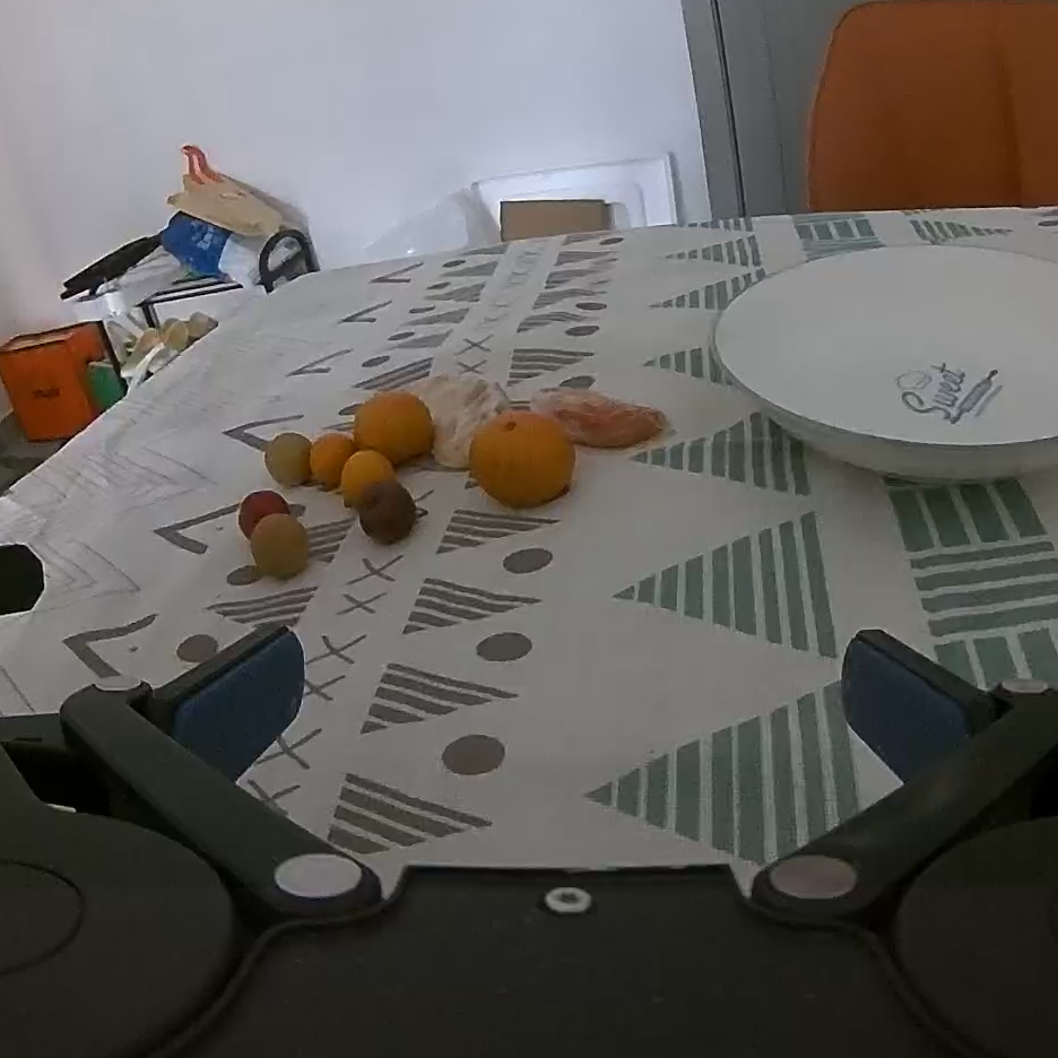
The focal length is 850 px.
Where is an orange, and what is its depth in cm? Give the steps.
Location: (521, 457)
Endpoints: (469, 460), (574, 460)
Size in the image = 574 - 469 = 105 px
Real size: about 4.4 cm
Depth = focal length * real size / size in the image = 850 * 4.4 / 105 = 35.6 cm
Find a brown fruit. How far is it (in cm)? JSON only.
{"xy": [283, 549], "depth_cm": 34.1}
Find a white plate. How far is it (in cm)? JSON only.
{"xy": [911, 361], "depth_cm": 39.7}
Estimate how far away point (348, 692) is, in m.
0.276
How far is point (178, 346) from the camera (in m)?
1.998
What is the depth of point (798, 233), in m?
0.593
